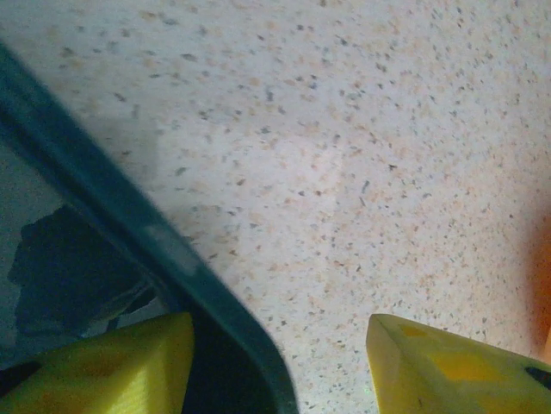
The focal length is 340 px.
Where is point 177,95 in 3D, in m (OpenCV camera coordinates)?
(-0.034, -0.039, 0.117)

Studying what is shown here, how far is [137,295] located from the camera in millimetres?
111

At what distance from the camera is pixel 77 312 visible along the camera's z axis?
0.103 metres

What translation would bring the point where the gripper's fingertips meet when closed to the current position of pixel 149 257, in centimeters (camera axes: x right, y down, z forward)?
(-4.3, -1.7, 1.9)

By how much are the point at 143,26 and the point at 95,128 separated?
0.037 m

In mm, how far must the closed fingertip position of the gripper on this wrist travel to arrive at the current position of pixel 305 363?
78

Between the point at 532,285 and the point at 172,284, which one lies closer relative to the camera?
the point at 172,284

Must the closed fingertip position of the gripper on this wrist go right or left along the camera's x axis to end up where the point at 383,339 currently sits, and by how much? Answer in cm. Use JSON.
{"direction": "right", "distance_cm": 2.5}

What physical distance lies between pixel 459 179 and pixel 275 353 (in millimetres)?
136

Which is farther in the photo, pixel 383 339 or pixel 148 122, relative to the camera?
pixel 148 122

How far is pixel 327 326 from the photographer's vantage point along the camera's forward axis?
0.529 feet

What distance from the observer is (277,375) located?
0.150m

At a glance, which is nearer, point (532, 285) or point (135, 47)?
point (135, 47)

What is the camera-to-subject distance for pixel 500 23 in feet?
0.603

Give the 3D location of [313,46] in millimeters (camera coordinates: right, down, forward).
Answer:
(16, -66, 137)

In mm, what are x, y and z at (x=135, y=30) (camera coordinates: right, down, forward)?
(-46, -58, 109)

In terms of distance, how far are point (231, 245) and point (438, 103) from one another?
0.423 feet

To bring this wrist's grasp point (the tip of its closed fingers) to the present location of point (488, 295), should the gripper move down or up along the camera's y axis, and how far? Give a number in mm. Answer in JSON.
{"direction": "down", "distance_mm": 23}

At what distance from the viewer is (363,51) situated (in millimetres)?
148

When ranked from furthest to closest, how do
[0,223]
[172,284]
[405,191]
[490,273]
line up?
[490,273] → [405,191] → [172,284] → [0,223]

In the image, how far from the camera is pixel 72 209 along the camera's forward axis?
103 millimetres

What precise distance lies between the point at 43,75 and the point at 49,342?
0.264 ft

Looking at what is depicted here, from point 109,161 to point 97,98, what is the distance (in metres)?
0.020

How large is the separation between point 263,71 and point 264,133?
24 mm

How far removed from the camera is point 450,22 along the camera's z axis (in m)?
0.168

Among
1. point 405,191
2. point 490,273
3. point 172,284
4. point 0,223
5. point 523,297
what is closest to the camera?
point 0,223

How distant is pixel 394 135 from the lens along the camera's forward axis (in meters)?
0.163
